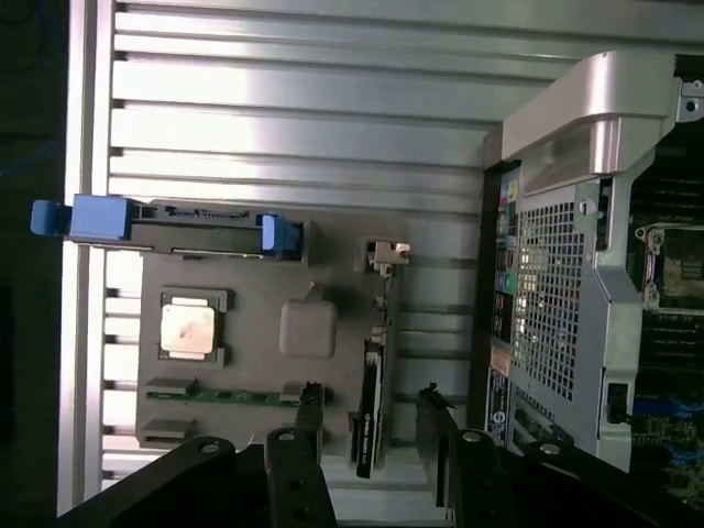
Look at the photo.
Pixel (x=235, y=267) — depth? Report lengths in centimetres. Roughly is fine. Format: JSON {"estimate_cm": 36}
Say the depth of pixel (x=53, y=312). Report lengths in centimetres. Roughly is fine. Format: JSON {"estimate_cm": 122}
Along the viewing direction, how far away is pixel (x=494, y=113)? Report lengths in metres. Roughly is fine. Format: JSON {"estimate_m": 0.37}
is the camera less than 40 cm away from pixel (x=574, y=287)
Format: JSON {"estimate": true}
